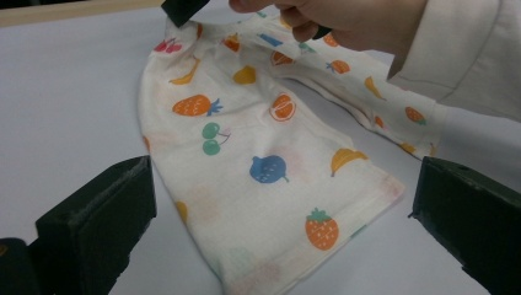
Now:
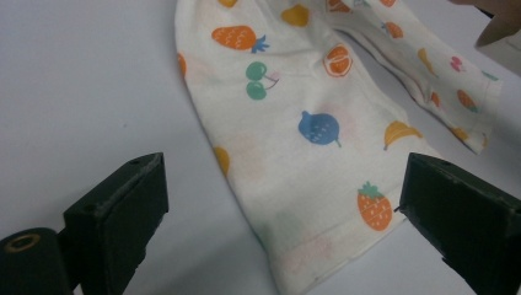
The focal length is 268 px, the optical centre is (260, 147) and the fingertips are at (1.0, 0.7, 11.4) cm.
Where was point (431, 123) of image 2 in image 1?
[380, 143]
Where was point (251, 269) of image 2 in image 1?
out of view
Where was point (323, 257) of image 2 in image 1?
[272, 281]
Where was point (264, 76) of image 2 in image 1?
[218, 134]
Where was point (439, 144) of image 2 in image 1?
[385, 161]
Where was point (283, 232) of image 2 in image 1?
[234, 264]
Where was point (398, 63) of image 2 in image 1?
[343, 96]
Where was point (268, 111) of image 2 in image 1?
[222, 162]
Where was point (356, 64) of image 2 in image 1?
[300, 106]
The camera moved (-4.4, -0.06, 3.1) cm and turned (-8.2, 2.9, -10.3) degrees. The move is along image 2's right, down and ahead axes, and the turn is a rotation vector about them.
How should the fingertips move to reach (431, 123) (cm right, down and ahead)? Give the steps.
Match in image 1: (380, 143)
Lens distortion: small
With the camera's turn undone = (380, 143) rotated by (8.2, -2.9, 10.3) degrees = (367, 125)
Shift in x = 367 - 431 = -64 px
Pixels from centre = 367 - 260 = 107 px
Depth = (focal length * move right - pixels from centre * move ahead) / shift = (268 * (-4.4) - 107 * 3.1) / (-64) = (-1179.2 - 331.7) / (-64) = -1510.9 / (-64) = 23.6 cm
Right of the camera ~ 15.3 cm
Down from the camera ~ -2.2 cm
Offset = (right, down, depth) - fingertips = (15.3, -2.2, 23.6) - (1.0, 0.7, 11.4) = (14.3, -2.9, 12.2) cm
Between the fingers? no
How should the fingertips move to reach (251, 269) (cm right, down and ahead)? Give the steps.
Match in image 1: out of view, so can't triangulate
Estimated depth ~ 12.1 cm
Right of the camera = (x - centre x) * depth / focal length = (251 - 260) * 12.1 / 268 = -0.4 cm
Down from the camera = (y - centre y) * depth / focal length = (269 - 147) * 12.1 / 268 = 5.5 cm
Offset = (right, down, depth) - fingertips = (-0.4, 5.5, 12.1) - (1.0, 0.7, 11.4) = (-1.4, 4.8, 0.7) cm
Between the fingers? no
